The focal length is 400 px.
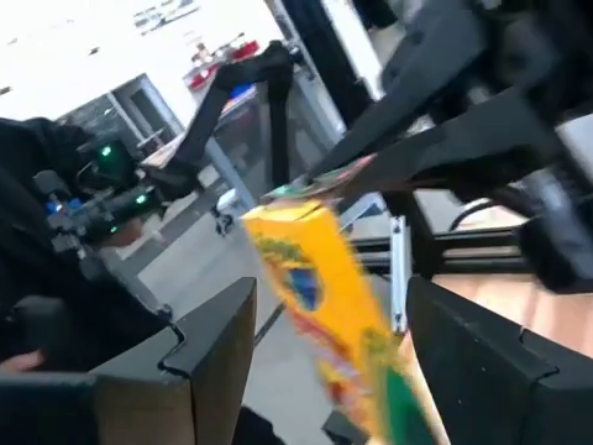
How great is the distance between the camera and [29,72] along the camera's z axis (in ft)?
12.92

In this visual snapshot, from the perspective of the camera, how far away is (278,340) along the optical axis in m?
2.17

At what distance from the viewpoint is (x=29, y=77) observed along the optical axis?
3.94 meters

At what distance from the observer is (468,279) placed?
1.762ft

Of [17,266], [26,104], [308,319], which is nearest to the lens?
[308,319]

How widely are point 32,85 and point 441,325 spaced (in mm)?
4897

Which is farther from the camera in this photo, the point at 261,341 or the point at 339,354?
the point at 261,341

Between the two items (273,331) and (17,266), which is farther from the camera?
(273,331)

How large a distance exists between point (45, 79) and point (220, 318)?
4.91 meters

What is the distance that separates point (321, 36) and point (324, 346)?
1.345 feet

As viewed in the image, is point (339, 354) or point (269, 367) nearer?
point (339, 354)

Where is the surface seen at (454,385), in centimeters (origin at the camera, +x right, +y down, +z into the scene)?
(3.2, 3.3, 8.1)

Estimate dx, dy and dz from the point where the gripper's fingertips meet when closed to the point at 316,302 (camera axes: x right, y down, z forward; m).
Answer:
(-0.004, 0.005, 0.014)

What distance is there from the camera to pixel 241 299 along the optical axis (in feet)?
0.29

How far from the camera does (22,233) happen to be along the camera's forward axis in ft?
1.99

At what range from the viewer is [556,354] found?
64 millimetres

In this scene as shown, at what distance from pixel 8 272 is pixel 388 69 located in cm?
63.0

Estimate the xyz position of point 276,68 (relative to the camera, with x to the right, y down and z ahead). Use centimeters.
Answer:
(-3.3, -24.8, 64.8)

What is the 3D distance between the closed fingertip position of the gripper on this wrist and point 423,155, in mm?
66

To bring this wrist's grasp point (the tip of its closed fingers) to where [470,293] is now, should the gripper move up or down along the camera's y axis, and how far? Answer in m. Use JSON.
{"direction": "down", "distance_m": 0.073}

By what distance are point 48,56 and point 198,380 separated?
16.406 feet

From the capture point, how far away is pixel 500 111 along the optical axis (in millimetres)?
137

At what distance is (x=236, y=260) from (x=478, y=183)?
3137 millimetres

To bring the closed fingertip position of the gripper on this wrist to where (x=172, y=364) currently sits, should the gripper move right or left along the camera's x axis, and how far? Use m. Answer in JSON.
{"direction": "left", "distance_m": 0.029}

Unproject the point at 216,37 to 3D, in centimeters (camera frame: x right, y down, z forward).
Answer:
(-97.9, -226.6, 491.4)

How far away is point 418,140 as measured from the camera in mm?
145

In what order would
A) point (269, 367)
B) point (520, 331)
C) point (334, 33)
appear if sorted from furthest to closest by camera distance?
point (269, 367)
point (334, 33)
point (520, 331)
